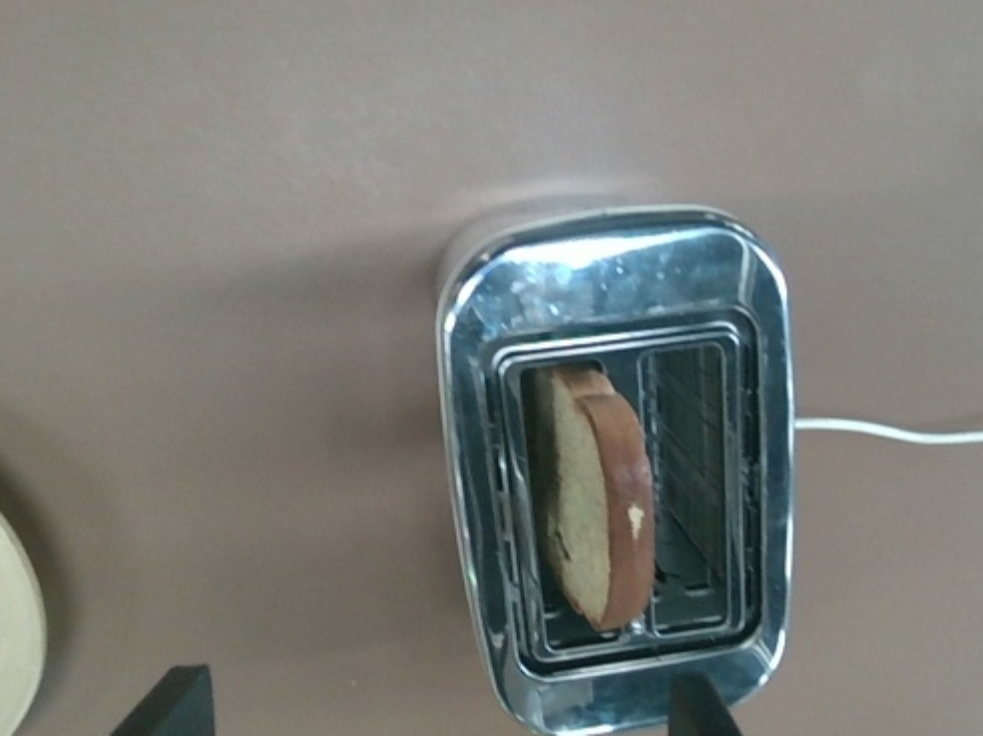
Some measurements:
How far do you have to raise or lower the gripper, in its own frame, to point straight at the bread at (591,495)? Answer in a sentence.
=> The bread at (591,495) is 0.8cm up.
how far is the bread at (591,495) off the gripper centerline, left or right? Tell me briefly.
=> Approximately 4.8cm right.
